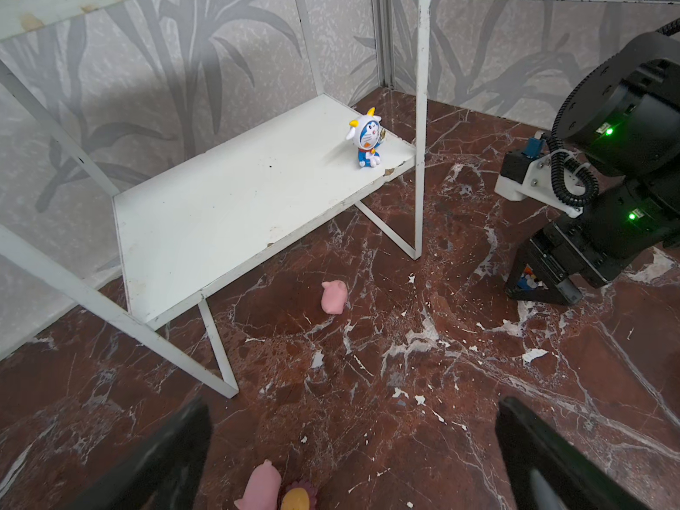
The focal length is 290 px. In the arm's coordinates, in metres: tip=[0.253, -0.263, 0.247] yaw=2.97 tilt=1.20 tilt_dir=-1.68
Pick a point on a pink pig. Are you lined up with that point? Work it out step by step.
Pink pig: at (333, 300)
Going straight down, the gripper lands at: (390, 490)
Offset right in the image ≈ -0.056 m
Offset up in the image ≈ 0.180 m
Image right, in the arm's axes = (cos(yaw), sin(yaw)) = (cos(2.97), sin(2.97)) = (-0.985, 0.171)
Image up, in the arm's axes = (-sin(yaw), cos(yaw)) = (-0.171, -0.985)
Move = offset right · image right + offset up · image up = -0.056 · (-0.985, 0.171) + 0.180 · (-0.171, -0.985) = (0.024, -0.187) m
New position = tip + move = (0.253, -0.263) + (0.024, -0.187) = (0.277, -0.450) m
Length of the move = √(0.024² + (-0.187)²) = 0.189 m
Lined up (within 0.02 m)? 0.189 ≥ 0.02, so no
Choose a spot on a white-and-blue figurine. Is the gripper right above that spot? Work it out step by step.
White-and-blue figurine: at (368, 133)
Going straight down, the gripper lands at: (390, 490)
Offset right in the image ≈ 0.011 m (as if seen from straight overhead; perspective puts the point's pixel left of the landing spot)
Offset up in the image ≈ 0.229 m
Image right, in the arm's axes = (cos(yaw), sin(yaw)) = (cos(2.97), sin(2.97)) = (-0.985, 0.171)
Image up, in the arm's axes = (-sin(yaw), cos(yaw)) = (-0.171, -0.985)
Move = offset right · image right + offset up · image up = 0.011 · (-0.985, 0.171) + 0.229 · (-0.171, -0.985) = (-0.050, -0.224) m
New position = tip + move = (0.253, -0.263) + (-0.050, -0.224) = (0.203, -0.487) m
Length of the move = √((-0.050)² + (-0.224)²) = 0.230 m
Lined up (within 0.02 m)? 0.230 ≥ 0.02, so no
